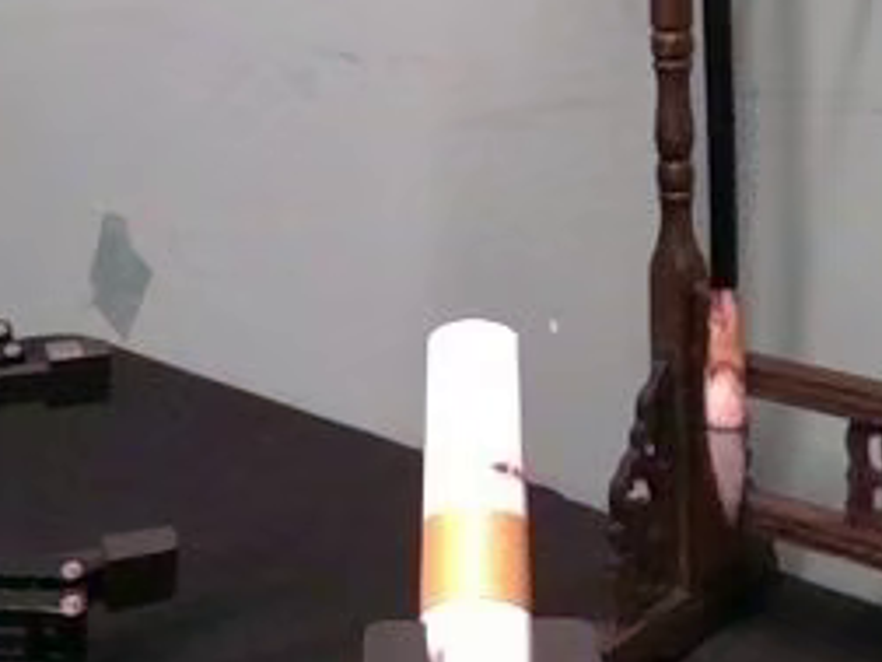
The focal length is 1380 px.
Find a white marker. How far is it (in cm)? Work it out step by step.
Pixel: (474, 411)
Edges: (427, 631), (528, 627)
Apparent span = sqrt((528 - 427)**2 + (631 - 627)**2) = 101 px
Actual span ~ 1.2 cm
Depth = focal length * actual span / apparent span = 1380 * 1.2 / 101 = 16.4 cm
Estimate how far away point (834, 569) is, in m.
0.49
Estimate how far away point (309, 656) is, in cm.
47.7
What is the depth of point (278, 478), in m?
0.62
